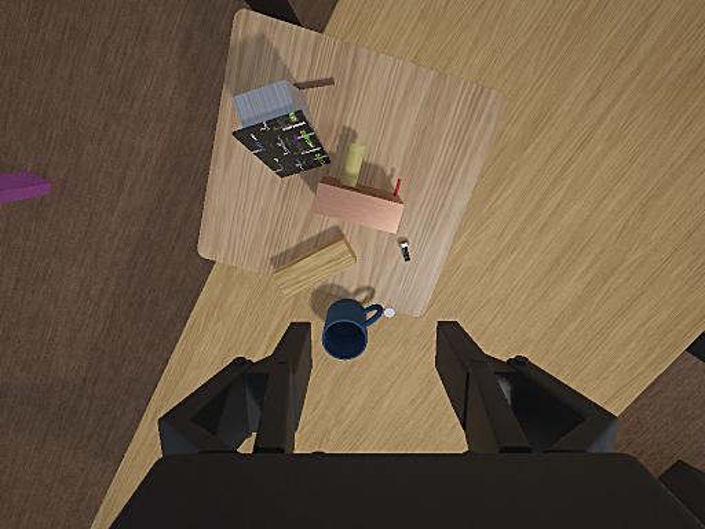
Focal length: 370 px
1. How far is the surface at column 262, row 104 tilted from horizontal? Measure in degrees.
0 degrees
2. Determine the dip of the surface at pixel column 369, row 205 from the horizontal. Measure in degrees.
0 degrees
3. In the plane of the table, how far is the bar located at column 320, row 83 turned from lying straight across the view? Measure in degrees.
8 degrees
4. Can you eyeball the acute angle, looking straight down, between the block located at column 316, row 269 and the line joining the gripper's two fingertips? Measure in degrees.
27 degrees
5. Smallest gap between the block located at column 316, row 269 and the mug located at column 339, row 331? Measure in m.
0.055 meters
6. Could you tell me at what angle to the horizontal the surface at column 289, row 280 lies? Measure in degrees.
0 degrees
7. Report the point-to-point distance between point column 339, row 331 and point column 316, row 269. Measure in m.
0.138 meters
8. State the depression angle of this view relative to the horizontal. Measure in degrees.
71 degrees
